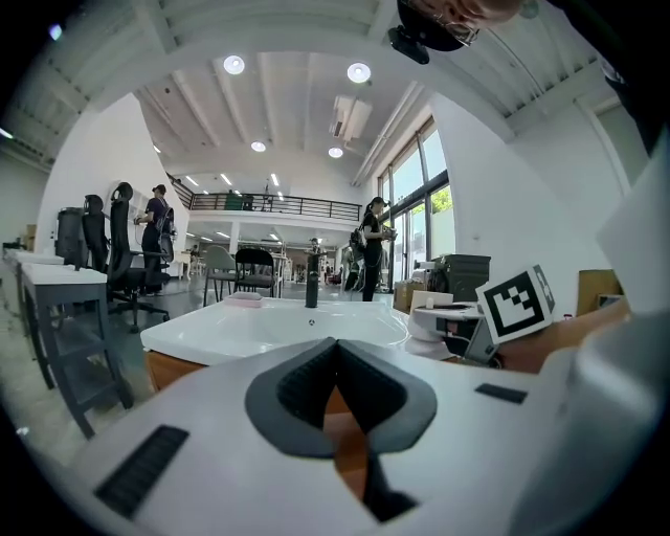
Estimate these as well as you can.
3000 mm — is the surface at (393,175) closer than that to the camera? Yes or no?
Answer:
No
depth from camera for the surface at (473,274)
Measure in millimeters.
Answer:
About 1252 mm from the camera.
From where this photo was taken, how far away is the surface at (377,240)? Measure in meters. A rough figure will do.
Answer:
Depth: 1.93 m.
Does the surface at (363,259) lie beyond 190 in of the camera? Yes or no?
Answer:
No
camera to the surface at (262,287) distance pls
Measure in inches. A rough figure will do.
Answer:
The camera is 65 in from the surface at (262,287).
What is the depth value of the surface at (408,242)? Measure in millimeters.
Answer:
Close to 3842 mm.
